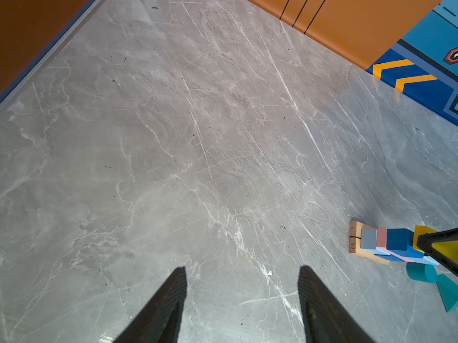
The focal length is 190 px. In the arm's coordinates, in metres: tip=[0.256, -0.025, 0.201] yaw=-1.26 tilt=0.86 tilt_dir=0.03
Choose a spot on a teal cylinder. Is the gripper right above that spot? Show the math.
Teal cylinder: pixel (421, 272)
Going straight down, the gripper lands at: (197, 256)
Error right in the image ≈ 0.388 m
Error up in the image ≈ -0.031 m
Image right, in the arm's axes = (cos(yaw), sin(yaw)) = (cos(-1.26), sin(-1.26)) = (0.306, -0.952)
Image up, in the arm's axes = (-sin(yaw), cos(yaw)) = (0.952, 0.306)
Move = error right × image right + error up × image up = 0.388 × (0.306, -0.952) + (-0.031) × (0.952, 0.306) = (0.089, -0.379) m
Target = tip + move = (0.256, -0.025) + (0.089, -0.379) = (0.345, -0.404) m
Length of the move = √(0.089² + (-0.379)²) = 0.389 m
Lined up (within 0.02 m)? 0.389 ≥ 0.02, so no
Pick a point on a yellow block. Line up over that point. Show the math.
Yellow block: pixel (450, 248)
Going straight down, the gripper lands at: (197, 256)
Error right in the image ≈ 0.310 m
Error up in the image ≈ 0.009 m
Image right, in the arm's axes = (cos(yaw), sin(yaw)) = (cos(-1.26), sin(-1.26)) = (0.306, -0.952)
Image up, in the arm's axes = (-sin(yaw), cos(yaw)) = (0.952, 0.306)
Move = error right × image right + error up × image up = 0.310 × (0.306, -0.952) + 0.009 × (0.952, 0.306) = (0.103, -0.292) m
Target = tip + move = (0.256, -0.025) + (0.103, -0.292) = (0.359, -0.317) m
Length of the move = √(0.103² + (-0.292)²) = 0.310 m
Already lined up (within 0.02 m)? 0.310 ≥ 0.02, so no
